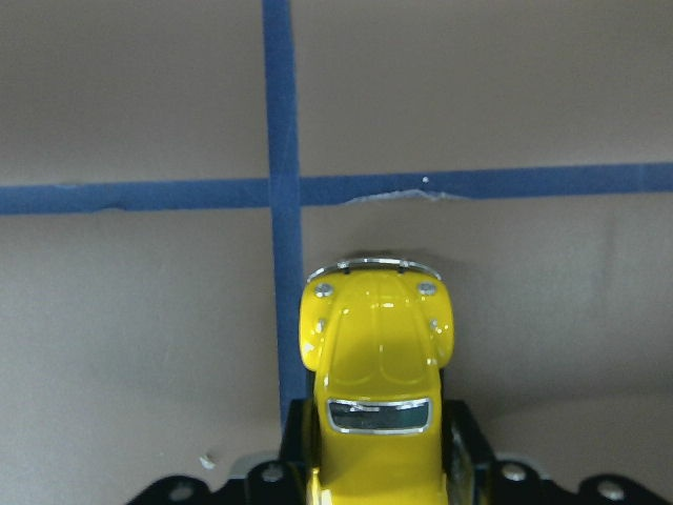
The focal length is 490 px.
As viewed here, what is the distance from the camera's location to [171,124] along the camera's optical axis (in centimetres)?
16.4

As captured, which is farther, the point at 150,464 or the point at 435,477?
the point at 150,464

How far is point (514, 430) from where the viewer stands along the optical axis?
17.3 centimetres

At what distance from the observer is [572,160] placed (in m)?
0.16

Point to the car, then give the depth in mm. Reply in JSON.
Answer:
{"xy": [379, 359], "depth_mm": 139}

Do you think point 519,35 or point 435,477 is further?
point 519,35

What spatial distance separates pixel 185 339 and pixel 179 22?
0.11 meters

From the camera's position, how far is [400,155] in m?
0.16

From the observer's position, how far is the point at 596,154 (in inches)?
6.41

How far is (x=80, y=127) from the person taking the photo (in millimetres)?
165

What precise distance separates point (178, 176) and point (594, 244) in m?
0.14

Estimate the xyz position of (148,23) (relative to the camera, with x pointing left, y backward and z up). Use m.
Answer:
(0.063, -0.161, 0.076)

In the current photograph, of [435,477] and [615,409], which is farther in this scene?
[615,409]

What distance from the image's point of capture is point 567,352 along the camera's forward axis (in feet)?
0.56

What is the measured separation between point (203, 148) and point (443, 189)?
0.269 feet

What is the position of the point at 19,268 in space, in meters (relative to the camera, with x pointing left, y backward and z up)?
(0.112, -0.170, -0.005)

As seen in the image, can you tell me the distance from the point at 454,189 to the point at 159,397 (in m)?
0.13

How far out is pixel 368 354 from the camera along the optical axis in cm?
13.9
